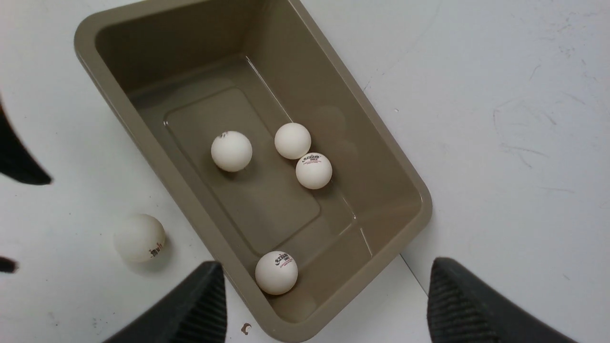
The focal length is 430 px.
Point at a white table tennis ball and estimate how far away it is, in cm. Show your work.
Pixel: (231, 146)
Edge pixels: (214, 162), (249, 140)
Apparent size = sqrt((249 - 214)^2 + (162 - 140)^2) = 41 px
True size: about 4.0 cm
Distance from the camera = focal length * true size / apparent size = 430 * 4.0 / 41 = 42.0 cm
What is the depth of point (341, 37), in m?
0.45
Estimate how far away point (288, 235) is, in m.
0.46
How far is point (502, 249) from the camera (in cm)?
42.9
